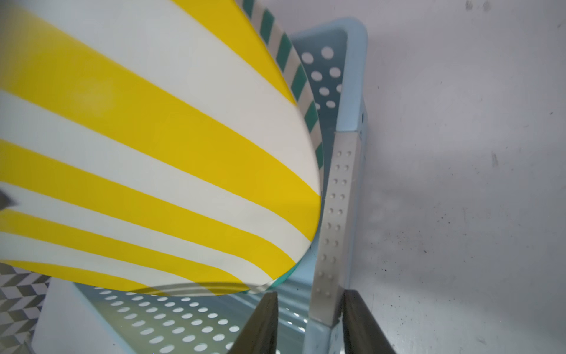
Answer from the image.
left-right and up-down from the gripper's centerline to the light blue perforated basket seen at column 355, row 76	right by 3.2 cm, up by 8.7 cm
lateral move to align with the yellow-and-white striped plate seen at column 153, row 153	left by 6.1 cm
the yellow-and-white striped plate seen at column 153, row 153 height off gripper centerline, wrist view	up by 5.9 cm
distance camera to the light blue perforated basket seen at column 355, row 76	10.0 cm
